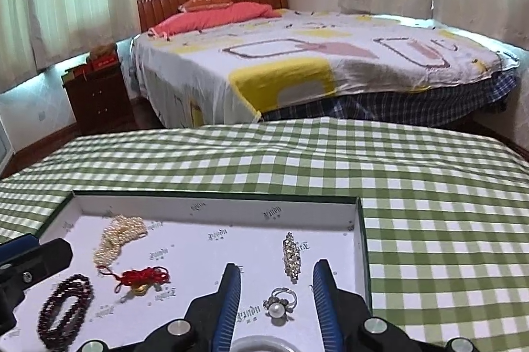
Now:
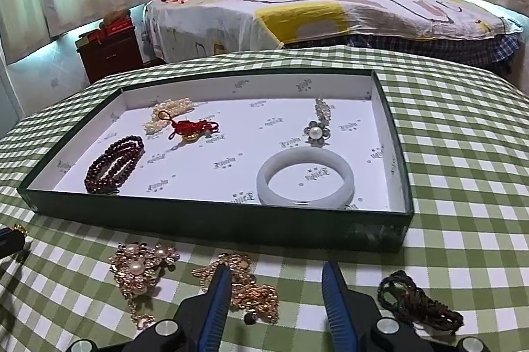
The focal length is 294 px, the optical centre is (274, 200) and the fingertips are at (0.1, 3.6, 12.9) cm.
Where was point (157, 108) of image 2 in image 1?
[107, 232]
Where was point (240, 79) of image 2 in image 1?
[197, 201]
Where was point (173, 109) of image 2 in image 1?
[124, 234]
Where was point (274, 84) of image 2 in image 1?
[236, 209]
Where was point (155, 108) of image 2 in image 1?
[105, 230]
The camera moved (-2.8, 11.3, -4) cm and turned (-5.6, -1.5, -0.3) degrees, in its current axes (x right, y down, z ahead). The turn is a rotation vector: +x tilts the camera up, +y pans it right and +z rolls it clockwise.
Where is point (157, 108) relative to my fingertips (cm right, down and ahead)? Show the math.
Same point in image 1: (107, 232)
Lens distortion: too large to triangulate
Estimated depth ~ 30.6 cm
Right of the camera ~ -13.4 cm
Down from the camera ~ -10.5 cm
From the fingertips = (right, down, depth) - fingertips = (-13.4, -10.5, 30.6) - (0.1, 3.6, 12.9) = (-13.5, -14.1, 17.7) cm
Is that point where the fingertips would close? no
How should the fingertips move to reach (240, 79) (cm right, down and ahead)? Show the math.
Same point in image 1: (197, 201)
Lens distortion: too large to triangulate
Estimated depth ~ 31.6 cm
Right of the camera ~ -3.9 cm
Down from the camera ~ -14.0 cm
From the fingertips = (right, down, depth) - fingertips = (-3.9, -14.0, 31.6) - (0.1, 3.6, 12.9) = (-4.0, -17.6, 18.7) cm
Is that point where the fingertips would close? no
